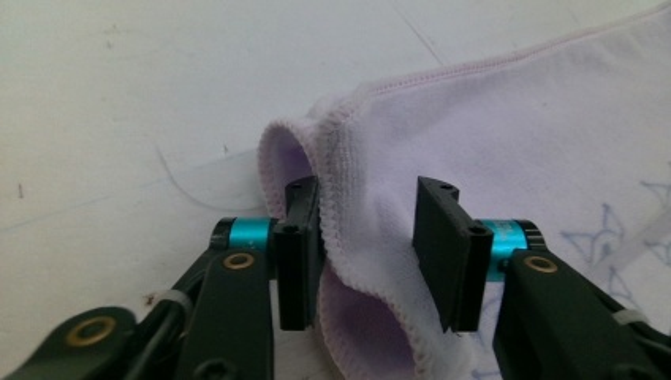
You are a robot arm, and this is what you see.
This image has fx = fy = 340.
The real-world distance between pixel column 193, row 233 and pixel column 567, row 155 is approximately 6.9 inches.
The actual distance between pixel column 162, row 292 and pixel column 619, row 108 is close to 9.8 inches.
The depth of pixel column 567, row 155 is 6.7 inches.
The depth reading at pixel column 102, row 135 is 4.9 inches.
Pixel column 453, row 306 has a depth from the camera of 3.0 inches.
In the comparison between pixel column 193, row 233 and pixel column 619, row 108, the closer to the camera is pixel column 193, row 233.
